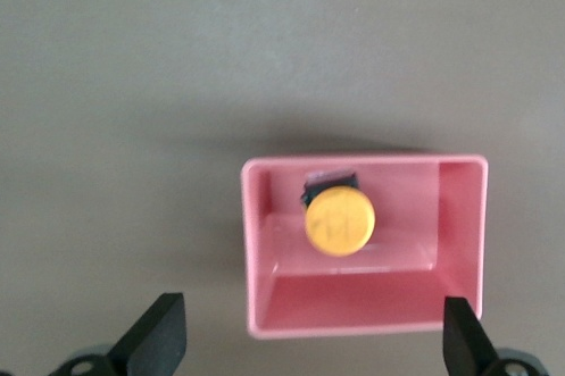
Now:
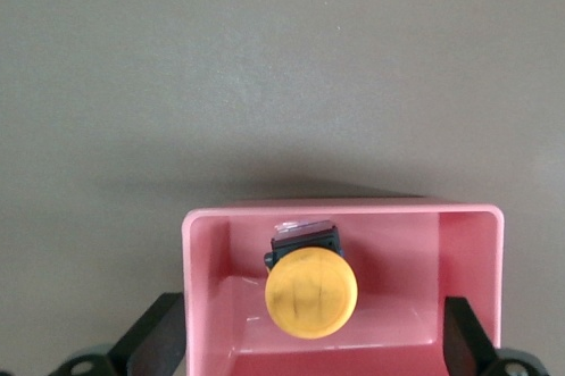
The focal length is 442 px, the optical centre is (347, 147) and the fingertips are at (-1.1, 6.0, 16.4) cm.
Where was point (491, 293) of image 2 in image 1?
[478, 229]
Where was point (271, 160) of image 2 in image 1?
[301, 120]
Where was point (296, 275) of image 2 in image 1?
[329, 207]
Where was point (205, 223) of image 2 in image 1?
[256, 170]
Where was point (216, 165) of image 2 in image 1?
[257, 124]
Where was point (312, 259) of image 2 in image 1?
[340, 196]
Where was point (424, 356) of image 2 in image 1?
[425, 277]
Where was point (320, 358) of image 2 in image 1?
[341, 278]
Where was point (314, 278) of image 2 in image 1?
[342, 210]
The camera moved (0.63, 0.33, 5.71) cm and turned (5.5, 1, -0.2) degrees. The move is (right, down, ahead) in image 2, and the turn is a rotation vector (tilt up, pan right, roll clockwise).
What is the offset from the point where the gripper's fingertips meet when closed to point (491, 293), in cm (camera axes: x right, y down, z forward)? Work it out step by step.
In image 1: (478, 229)
Lens distortion: small, but the parallax is too slight for a reliable depth
Depth by eye: about 21.2 cm
Right of the camera = (x - centre x) * depth / focal length = (491 - 347) * 21.2 / 442 = 6.9 cm
Down from the camera = (y - centre y) * depth / focal length = (293 - 147) * 21.2 / 442 = 7.0 cm
Offset = (right, down, depth) - fingertips = (6.9, 7.0, 21.2) - (-1.1, 6.0, 16.4) = (8.0, 1.0, 4.8) cm
Between the fingers? no
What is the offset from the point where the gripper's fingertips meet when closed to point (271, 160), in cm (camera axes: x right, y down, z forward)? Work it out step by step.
In image 1: (301, 120)
Lens distortion: small
Without the rotation = (301, 120) rotated by (-5.5, -1, 0.2) degrees = (293, 162)
Parallax in x = 293 - 271 = 22 px
Pixels from centre = 293 - 347 = -54 px
Depth = (focal length * move right - pixels from centre * move ahead) / parallax = (442 * 0.63 - (-54) * 5.71) / 22 = (278.46 - (-308.34)) / 22 = 586.8 / 22 = 26.7 cm
Right of the camera = (x - centre x) * depth / focal length = (271 - 347) * 26.7 / 442 = -4.6 cm
Down from the camera = (y - centre y) * depth / focal length = (160 - 147) * 26.7 / 442 = 0.8 cm
Offset = (right, down, depth) - fingertips = (-4.6, 0.8, 26.7) - (-1.1, 6.0, 16.4) = (-3.5, -5.2, 10.3) cm
Between the fingers? no
